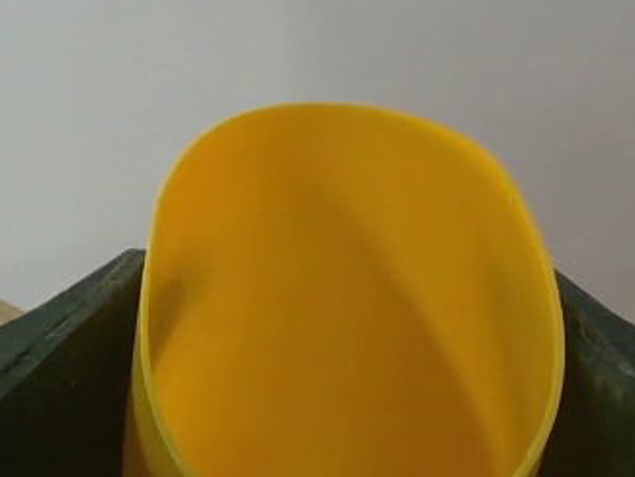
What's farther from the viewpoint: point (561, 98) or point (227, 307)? Point (561, 98).
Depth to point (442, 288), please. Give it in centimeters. 15.5 centimeters.
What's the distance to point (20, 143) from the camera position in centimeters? 54.5 centimeters.
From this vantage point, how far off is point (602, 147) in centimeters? 53.4 centimeters.
